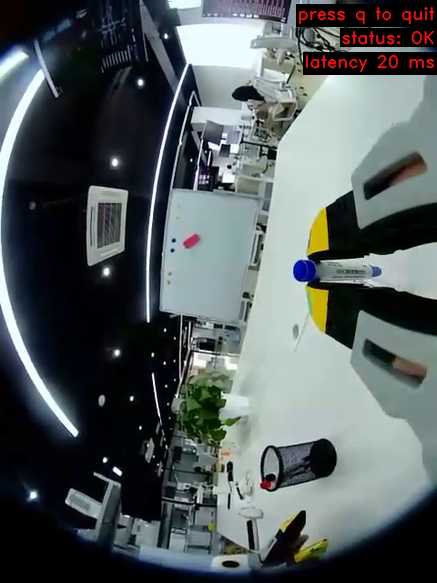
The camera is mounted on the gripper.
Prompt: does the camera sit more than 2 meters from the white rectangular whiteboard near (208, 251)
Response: nope

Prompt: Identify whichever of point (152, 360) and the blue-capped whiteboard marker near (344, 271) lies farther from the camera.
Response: point (152, 360)

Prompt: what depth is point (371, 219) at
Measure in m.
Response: 0.049 meters

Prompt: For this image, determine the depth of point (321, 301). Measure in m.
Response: 0.084 meters

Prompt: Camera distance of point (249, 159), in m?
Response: 4.183 meters

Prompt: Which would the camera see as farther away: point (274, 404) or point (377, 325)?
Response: point (274, 404)

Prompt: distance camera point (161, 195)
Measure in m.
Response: 4.313 meters

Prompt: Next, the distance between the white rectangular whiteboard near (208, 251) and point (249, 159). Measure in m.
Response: 4.102 meters

